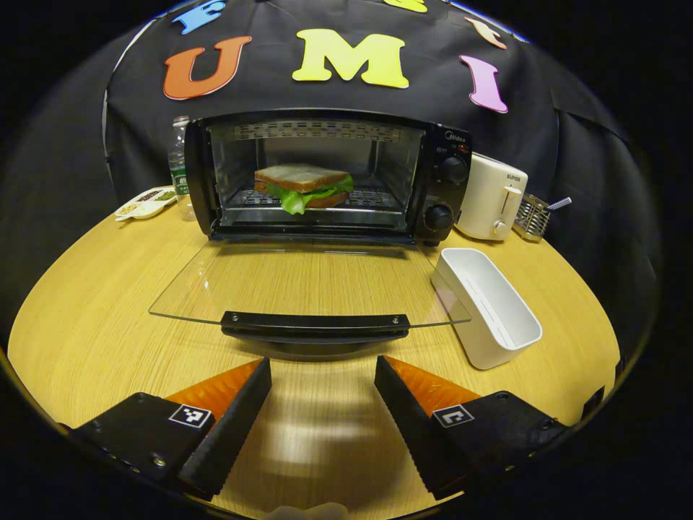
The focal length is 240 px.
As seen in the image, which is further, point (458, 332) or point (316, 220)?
point (316, 220)

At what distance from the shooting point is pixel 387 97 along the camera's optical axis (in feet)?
1.541

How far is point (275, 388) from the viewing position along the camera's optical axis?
13.9 cm

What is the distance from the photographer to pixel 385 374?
12.2cm

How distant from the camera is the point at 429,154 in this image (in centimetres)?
21.2

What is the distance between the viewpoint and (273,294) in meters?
0.215

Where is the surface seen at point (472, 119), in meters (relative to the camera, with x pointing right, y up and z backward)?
(0.400, 0.488, -0.501)

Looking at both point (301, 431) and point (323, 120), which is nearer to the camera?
point (301, 431)

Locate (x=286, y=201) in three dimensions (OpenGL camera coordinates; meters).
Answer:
(-0.068, 0.077, -0.254)

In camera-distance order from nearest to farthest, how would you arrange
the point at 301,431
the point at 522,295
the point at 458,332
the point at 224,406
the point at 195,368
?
the point at 224,406 → the point at 301,431 → the point at 195,368 → the point at 458,332 → the point at 522,295

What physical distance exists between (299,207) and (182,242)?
0.621 ft

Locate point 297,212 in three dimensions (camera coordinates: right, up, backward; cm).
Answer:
(-5.8, 6.4, -26.3)

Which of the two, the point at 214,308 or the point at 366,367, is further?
the point at 214,308

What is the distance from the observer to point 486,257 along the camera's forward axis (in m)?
0.223

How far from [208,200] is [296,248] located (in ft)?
0.433

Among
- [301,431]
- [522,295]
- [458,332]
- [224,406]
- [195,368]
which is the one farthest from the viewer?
[522,295]

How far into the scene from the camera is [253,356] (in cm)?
15.9

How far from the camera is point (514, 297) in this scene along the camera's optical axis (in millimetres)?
175

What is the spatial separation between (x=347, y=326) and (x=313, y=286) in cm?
9.0

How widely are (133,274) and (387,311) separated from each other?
0.321m

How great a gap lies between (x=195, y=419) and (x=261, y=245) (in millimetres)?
249

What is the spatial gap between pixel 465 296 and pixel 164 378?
266 millimetres

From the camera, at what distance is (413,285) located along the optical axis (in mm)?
242
